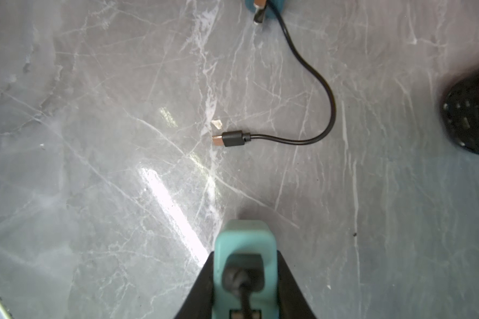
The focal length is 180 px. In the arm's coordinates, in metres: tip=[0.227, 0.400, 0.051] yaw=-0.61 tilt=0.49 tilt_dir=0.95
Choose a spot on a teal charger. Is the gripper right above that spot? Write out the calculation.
Teal charger: pixel (245, 237)
Spot straight below the gripper: (246, 260)
Gap right in the image: about -0.001 m
Gap up in the image: about 0.019 m
Image right, in the arm's axes = (cos(yaw), sin(yaw)) = (cos(-0.61), sin(-0.61)) = (0.820, -0.573)
Image up, in the arm's axes = (-sin(yaw), cos(yaw)) = (0.573, 0.820)
Move = gap right * image right + gap up * image up = -0.001 * (0.820, -0.573) + 0.019 * (0.573, 0.820) = (0.010, 0.016) m
New position = tip + move = (0.227, 0.400) + (0.010, 0.016) = (0.237, 0.416) m
Distance to move = sqrt(0.010^2 + 0.016^2) = 0.019 m
Lined up (within 0.02 m)? 0.019 < 0.02, so yes
